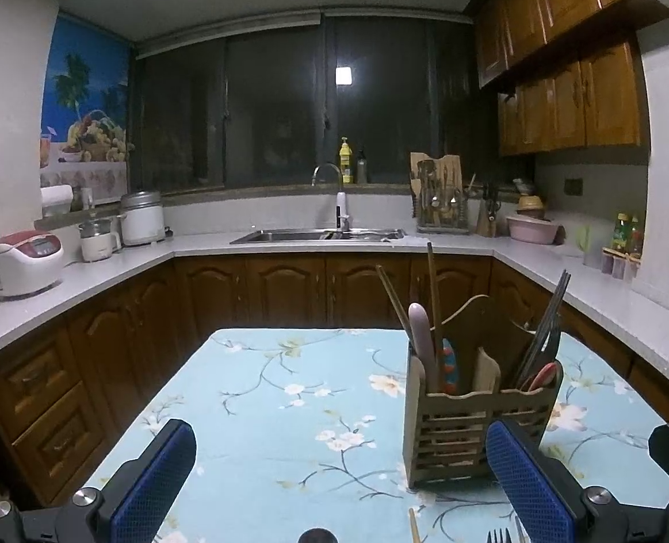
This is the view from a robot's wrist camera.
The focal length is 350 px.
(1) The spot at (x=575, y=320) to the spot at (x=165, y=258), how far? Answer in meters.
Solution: ~1.54 m
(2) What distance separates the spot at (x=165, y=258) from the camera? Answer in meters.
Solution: ~1.44 m
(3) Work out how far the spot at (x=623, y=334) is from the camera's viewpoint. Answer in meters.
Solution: ~0.55 m
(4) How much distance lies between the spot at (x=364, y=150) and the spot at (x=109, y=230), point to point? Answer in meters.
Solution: ~1.46 m
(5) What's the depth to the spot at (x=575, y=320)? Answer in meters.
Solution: ~0.77 m
